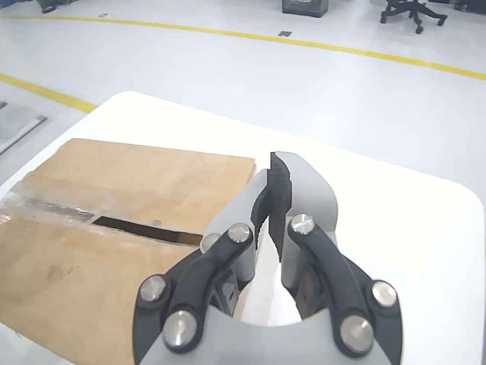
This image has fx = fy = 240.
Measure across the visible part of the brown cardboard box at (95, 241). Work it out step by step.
Real span ≈ 23.6 cm
Edge pixels: (35, 341), (152, 147)
Apparent span = √((152 − 35)² + (341 − 147)²) = 227 px
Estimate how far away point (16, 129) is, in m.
1.64
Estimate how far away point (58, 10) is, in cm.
345.2
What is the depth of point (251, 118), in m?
1.55
